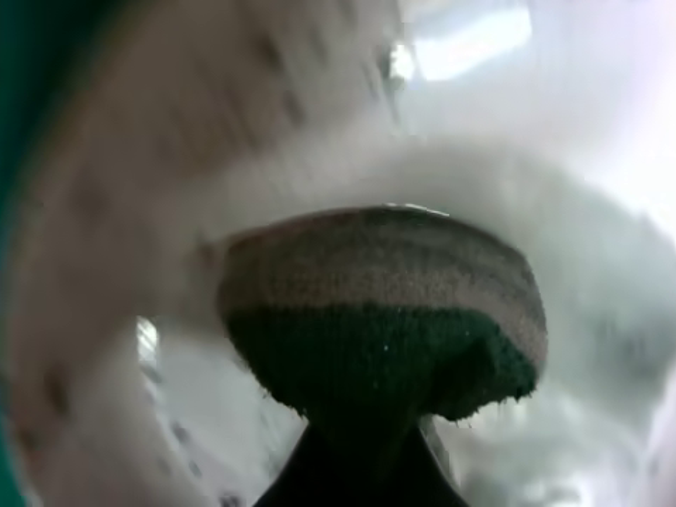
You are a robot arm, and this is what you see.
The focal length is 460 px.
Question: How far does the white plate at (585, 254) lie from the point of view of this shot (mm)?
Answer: 86 mm

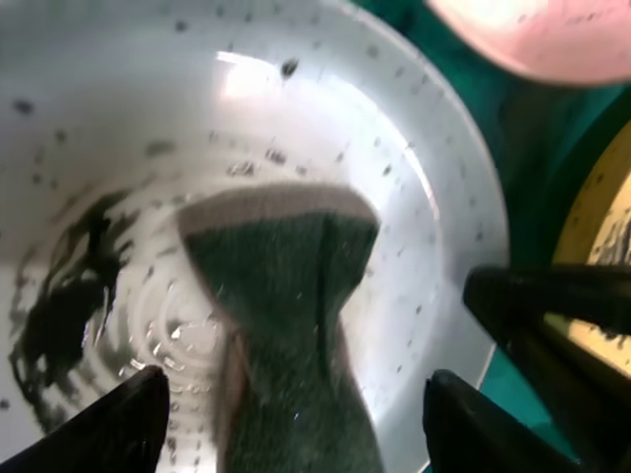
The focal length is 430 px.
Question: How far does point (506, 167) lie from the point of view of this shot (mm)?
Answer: 153 mm

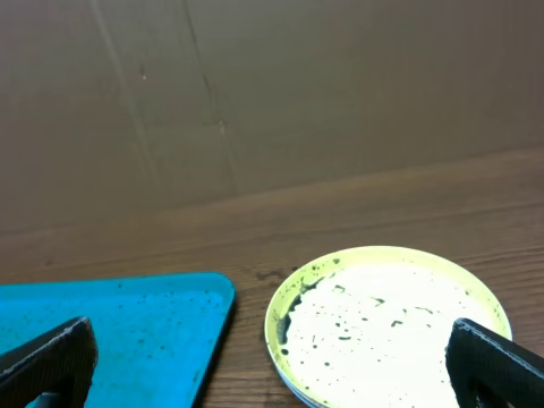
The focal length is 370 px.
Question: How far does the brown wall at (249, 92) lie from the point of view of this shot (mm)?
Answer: 559 mm

